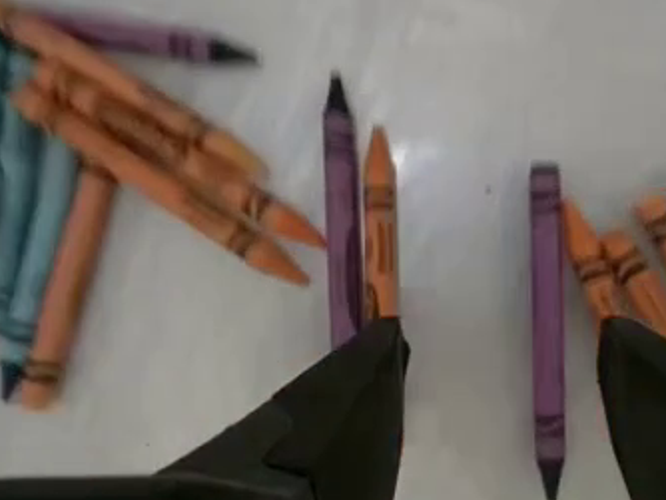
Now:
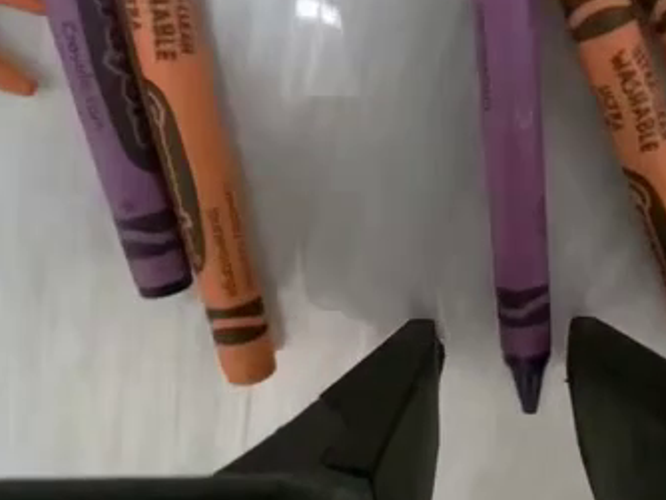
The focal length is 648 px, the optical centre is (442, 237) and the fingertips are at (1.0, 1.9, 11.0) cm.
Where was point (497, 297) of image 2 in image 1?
[535, 422]
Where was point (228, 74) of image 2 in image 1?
[402, 286]
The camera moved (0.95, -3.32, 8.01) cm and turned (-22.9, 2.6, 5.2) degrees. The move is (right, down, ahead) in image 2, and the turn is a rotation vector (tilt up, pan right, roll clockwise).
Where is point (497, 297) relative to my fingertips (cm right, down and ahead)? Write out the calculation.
Match in image 1: (535, 422)
Lens distortion: small
With the camera's turn undone = (535, 422) rotated by (22.9, -2.6, -5.2) degrees = (507, 150)
Parallax in y = 150 − 297 = -147 px
Pixels from centre = 150 − 237 = -87 px
Depth = (focal length × move down − pixels from centre × move ahead) / parallax = (648 × (-3.32) − (-87) × 8.01) / (-147) = (-2151.36 − (-696.87)) / (-147) = -1454.49 / (-147) = 9.9 cm
Right of the camera = (x − centre x) × depth / focal length = (497 − 442) × 9.9 / 648 = 0.8 cm
Down from the camera = (y − centre y) × depth / focal length = (297 − 237) × 9.9 / 648 = 0.9 cm
From the fingertips = (right, down, depth) − fingertips = (0.8, 0.9, 9.9) − (1.0, 1.9, 11.0) = (-0.2, -1.0, -1.1) cm
Between the fingers? maybe
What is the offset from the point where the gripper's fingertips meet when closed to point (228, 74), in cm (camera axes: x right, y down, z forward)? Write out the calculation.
Match in image 1: (402, 286)
Lens distortion: small
With the camera's turn undone = (402, 286) rotated by (22.9, -2.6, -5.2) degrees = (362, 24)
Parallax in x = 362 − 228 = 134 px
Pixels from centre = 362 − 442 = -80 px
Depth = (focal length × move right − pixels from centre × move ahead) / parallax = (648 × 0.95 − (-80) × 8.01) / 134 = (615.6 − (-640.8)) / 134 = 1256.4 / 134 = 9.4 cm
Right of the camera = (x − centre x) × depth / focal length = (228 − 442) × 9.4 / 648 = -3.1 cm
Down from the camera = (y − centre y) × depth / focal length = (74 − 237) × 9.4 / 648 = -2.4 cm
From the fingertips = (right, down, depth) − fingertips = (-3.1, -2.4, 9.4) − (1.0, 1.9, 11.0) = (-4.1, -4.3, -1.6) cm
Between the fingers? no
